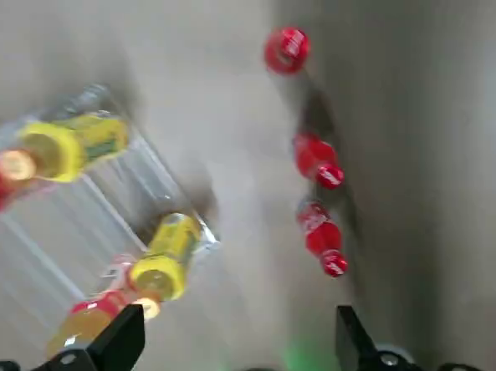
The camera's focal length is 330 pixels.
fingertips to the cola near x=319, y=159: 25 cm.
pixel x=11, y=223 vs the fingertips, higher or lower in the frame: Higher.
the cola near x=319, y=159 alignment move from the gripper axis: 7 cm right, 8 cm up.
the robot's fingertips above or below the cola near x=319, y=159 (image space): Below.
